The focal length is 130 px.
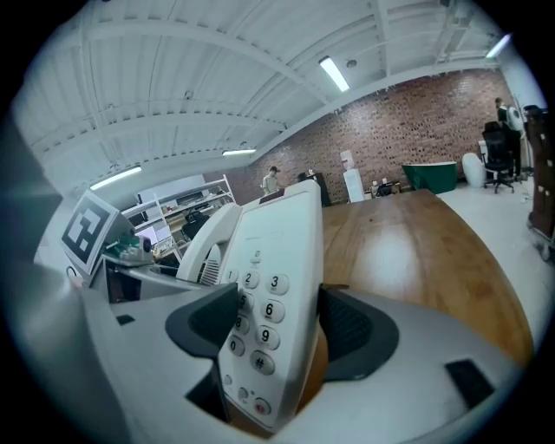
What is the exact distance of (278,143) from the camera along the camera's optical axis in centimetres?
383.4

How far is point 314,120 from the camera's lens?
289.5 cm

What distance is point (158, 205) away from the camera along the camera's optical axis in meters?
2.29

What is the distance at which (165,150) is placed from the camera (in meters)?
2.24

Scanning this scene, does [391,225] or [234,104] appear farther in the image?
[234,104]

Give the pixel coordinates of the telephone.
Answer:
(272, 252)

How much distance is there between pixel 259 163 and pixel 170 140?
313.1 cm

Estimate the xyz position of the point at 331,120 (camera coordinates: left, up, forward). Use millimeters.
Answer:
(-1298, 2476, 2639)

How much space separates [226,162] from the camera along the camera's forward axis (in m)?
4.10

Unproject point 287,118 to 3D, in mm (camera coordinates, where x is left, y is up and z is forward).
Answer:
(-229, 2833, 3093)

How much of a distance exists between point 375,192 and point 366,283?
2.95m

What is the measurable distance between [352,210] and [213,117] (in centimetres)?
287.3

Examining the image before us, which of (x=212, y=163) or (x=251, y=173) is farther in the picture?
(x=251, y=173)

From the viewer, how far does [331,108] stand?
8.141 feet

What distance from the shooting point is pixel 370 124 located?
215.1 cm

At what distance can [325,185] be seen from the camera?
342.7 centimetres

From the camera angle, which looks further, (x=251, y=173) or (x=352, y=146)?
(x=251, y=173)

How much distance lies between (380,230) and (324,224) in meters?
0.23
